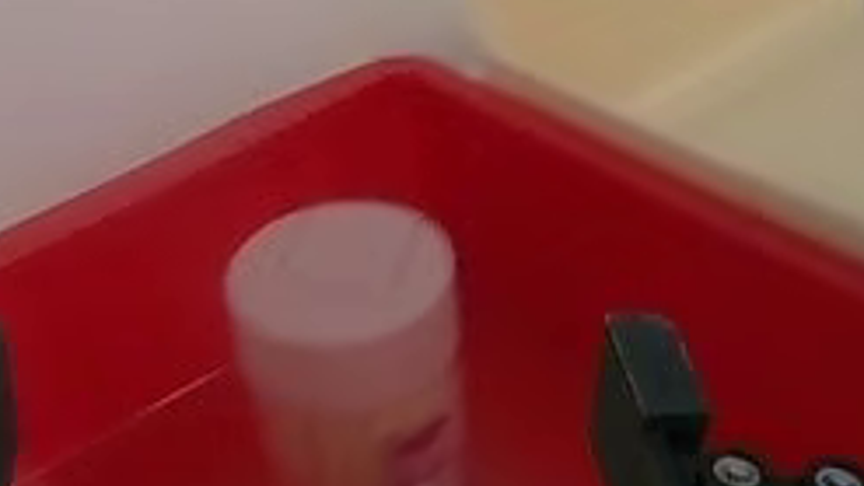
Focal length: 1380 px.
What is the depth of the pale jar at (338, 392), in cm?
31.1
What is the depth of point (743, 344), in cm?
33.1
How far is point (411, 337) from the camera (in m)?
0.29
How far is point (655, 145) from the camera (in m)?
0.36
